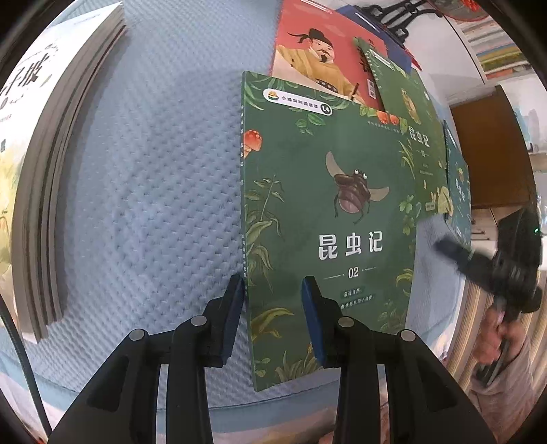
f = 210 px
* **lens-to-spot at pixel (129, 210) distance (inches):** 3.7
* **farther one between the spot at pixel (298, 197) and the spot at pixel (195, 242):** spot at pixel (298, 197)
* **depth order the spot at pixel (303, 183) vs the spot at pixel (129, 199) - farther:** spot at pixel (303, 183)
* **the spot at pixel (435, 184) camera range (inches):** 8.6
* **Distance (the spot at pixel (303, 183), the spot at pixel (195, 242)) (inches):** 3.0
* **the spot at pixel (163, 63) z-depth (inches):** 3.8
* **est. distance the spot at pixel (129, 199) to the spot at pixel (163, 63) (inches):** 3.8
